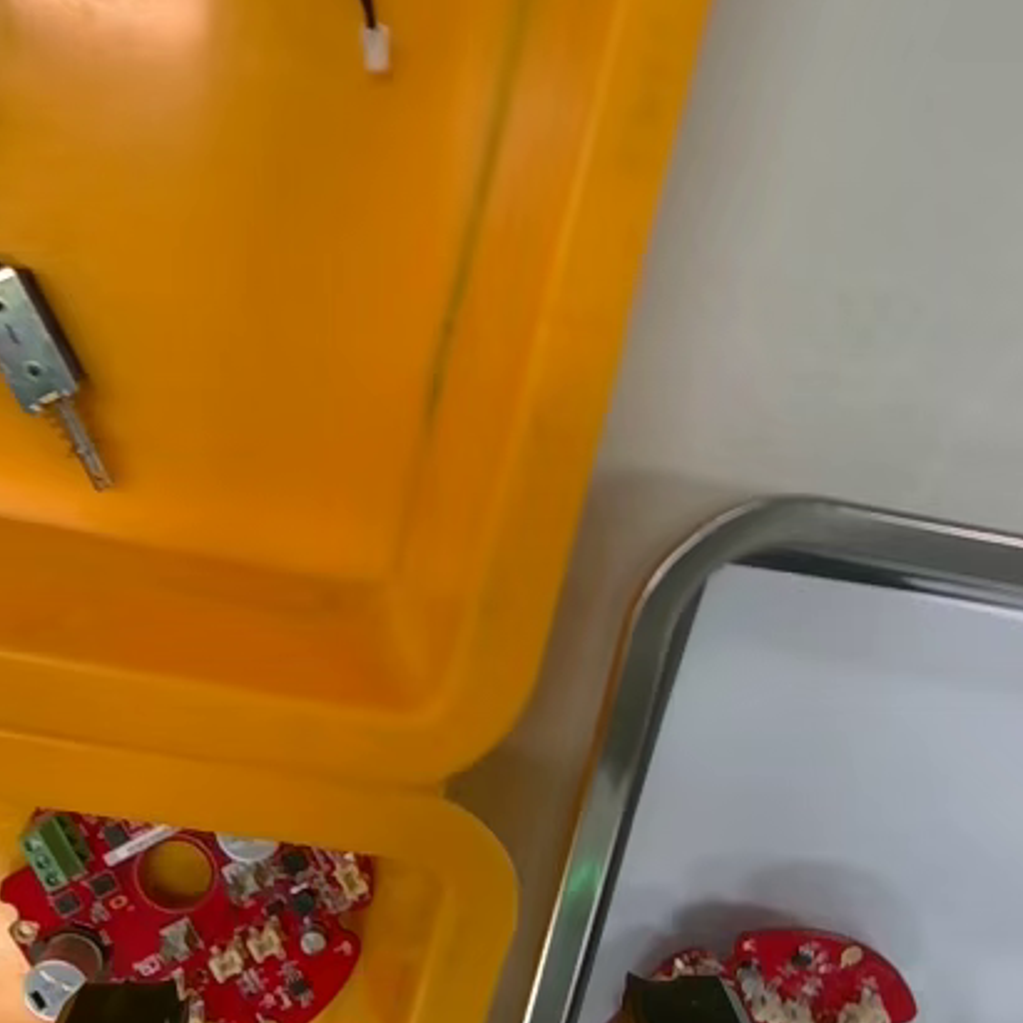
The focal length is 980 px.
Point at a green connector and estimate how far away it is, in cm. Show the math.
Position in the image: (53, 852)
Edge pixels: (40, 823), (73, 879)
Size in pixels = sqrt((73 - 40)**2 + (879 - 823)**2) = 65 px
Actual size ~ 1.7 cm
Distance from the camera = focal length * actual size / size in pixels = 980 * 1.7 / 65 = 25.6 cm
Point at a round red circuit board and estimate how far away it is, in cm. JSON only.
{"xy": [807, 1006], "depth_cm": 27.8}
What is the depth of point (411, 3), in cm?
21.2
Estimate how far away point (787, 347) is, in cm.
24.3
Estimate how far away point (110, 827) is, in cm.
25.1
